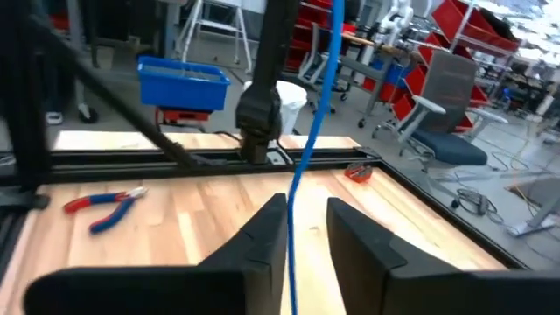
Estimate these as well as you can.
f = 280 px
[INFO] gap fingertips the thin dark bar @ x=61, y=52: 41 cm.
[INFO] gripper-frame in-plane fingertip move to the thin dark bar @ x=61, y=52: Left by 29 cm; up by 6 cm.
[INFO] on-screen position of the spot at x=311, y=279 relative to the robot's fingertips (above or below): Below.
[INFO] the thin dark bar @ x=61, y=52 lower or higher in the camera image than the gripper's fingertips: Higher.
